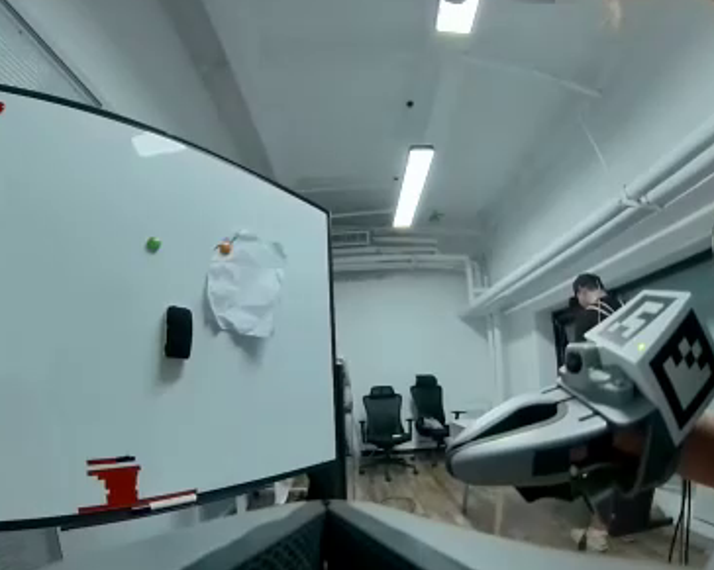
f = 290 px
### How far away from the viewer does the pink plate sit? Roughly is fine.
Not found.

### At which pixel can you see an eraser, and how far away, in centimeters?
(177, 332), 52 centimetres

